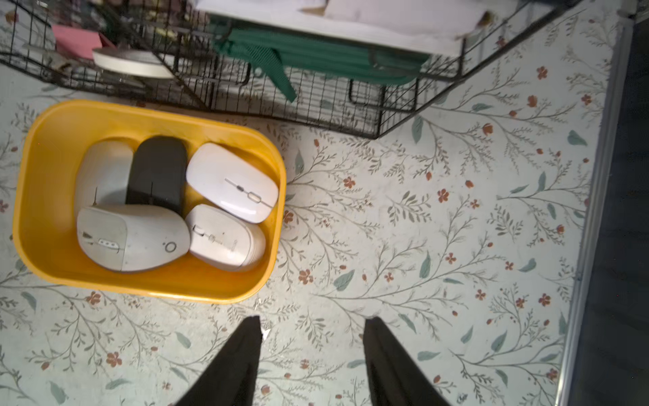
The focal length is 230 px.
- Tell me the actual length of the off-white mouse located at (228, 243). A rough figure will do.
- That's around 9 centimetres.
